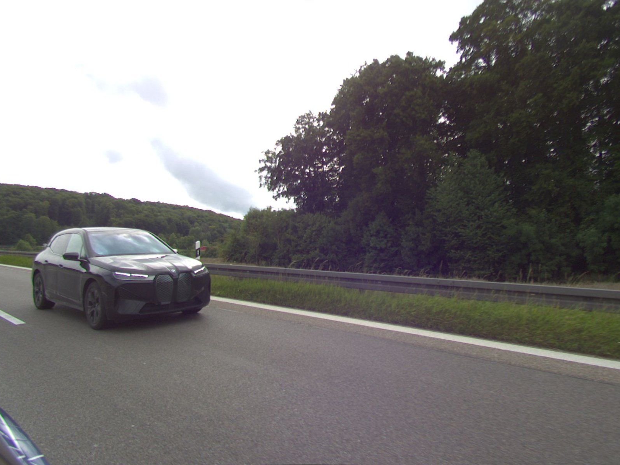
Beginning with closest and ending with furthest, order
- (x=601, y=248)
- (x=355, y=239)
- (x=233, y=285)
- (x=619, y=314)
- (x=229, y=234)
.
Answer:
(x=619, y=314)
(x=233, y=285)
(x=601, y=248)
(x=355, y=239)
(x=229, y=234)

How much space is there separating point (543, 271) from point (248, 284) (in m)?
35.7

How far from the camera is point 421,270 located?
44.3 metres

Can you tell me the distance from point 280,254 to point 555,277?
33595mm

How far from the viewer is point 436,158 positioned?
147 ft

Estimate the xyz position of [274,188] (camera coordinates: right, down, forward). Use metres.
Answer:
(-6.40, -7.79, 69.75)

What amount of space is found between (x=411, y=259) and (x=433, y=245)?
10.6ft

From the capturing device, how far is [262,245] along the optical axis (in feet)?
194

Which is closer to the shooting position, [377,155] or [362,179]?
[377,155]

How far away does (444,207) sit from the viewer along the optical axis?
3998 cm

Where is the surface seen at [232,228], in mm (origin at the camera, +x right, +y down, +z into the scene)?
(-12259, -663, 61424)

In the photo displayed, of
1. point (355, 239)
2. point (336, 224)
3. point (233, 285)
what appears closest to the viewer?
point (233, 285)

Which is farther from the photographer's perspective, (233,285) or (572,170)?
(572,170)

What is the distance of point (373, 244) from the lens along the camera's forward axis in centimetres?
4750

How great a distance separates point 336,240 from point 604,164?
98.8 feet

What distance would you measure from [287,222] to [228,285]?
152 feet

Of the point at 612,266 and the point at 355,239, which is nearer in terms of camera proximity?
the point at 612,266

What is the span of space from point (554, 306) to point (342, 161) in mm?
58818

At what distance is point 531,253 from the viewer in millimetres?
37896

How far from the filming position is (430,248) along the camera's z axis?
1681 inches

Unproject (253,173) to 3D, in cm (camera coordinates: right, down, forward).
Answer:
(-1025, -1035, 7015)

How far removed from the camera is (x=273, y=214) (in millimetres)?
55875

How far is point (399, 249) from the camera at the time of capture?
4619 cm
